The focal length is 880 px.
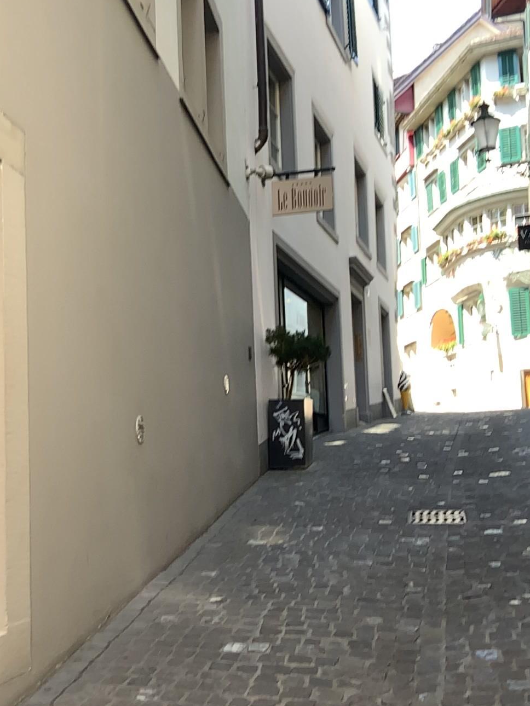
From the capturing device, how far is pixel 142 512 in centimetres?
464

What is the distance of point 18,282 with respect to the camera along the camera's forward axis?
3311 mm

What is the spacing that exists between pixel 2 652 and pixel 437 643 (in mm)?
1709

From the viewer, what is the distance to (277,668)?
336 cm

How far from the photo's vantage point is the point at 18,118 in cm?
345

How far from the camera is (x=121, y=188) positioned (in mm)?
4697

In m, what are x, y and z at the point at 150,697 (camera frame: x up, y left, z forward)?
(-1.24, 0.41, 3.10)

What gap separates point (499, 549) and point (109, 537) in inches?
85.4

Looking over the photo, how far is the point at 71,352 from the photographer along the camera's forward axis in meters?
3.84

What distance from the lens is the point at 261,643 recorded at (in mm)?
3650

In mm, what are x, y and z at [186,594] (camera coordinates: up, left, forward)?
(-1229, 395, 4399)

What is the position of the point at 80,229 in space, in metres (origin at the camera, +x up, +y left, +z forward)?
(0.57, 0.85, 4.03)

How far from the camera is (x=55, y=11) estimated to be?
155 inches

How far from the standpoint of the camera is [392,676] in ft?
10.6
